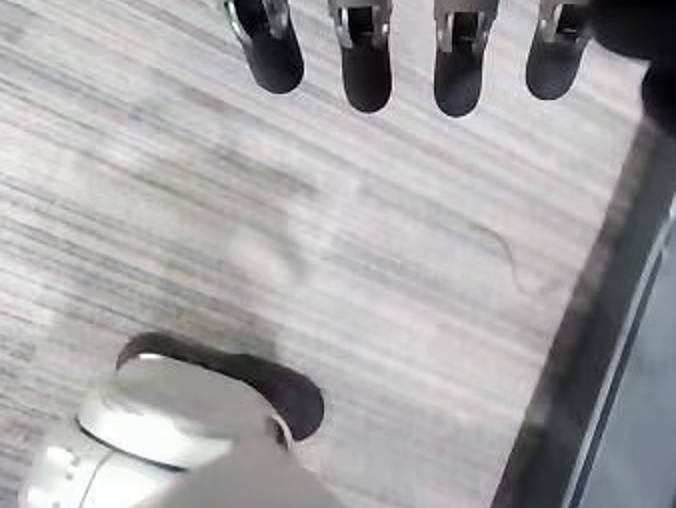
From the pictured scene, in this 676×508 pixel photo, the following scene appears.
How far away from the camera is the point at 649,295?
1.549 feet

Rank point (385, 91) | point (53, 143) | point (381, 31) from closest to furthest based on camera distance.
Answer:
point (381, 31) → point (385, 91) → point (53, 143)

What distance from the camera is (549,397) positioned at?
587 millimetres

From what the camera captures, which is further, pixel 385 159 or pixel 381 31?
pixel 385 159

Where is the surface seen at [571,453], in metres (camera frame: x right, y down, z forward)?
(0.203, 0.173, 0.507)

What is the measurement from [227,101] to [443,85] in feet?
1.297

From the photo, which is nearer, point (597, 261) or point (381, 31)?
point (381, 31)

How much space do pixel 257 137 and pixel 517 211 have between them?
25.3cm

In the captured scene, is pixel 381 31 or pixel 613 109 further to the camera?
pixel 613 109

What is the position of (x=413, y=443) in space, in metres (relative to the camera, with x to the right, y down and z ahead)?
(0.073, 0.179, 0.577)

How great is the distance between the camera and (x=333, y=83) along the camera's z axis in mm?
557

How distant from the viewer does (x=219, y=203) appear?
552 mm

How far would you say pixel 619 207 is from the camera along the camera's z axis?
1.917ft

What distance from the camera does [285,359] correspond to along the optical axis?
1.846 feet

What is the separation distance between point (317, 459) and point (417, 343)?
0.139 m

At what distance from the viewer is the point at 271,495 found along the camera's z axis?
0.250 m

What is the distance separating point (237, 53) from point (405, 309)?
0.272m

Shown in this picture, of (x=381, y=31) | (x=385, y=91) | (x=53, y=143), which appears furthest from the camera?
(x=53, y=143)

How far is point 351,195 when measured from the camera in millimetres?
562

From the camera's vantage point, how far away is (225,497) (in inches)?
9.47

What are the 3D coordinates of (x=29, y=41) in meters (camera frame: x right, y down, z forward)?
(-0.245, -0.173, 0.538)

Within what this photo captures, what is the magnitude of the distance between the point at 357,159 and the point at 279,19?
1.348 ft

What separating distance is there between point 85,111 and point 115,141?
0.033 metres
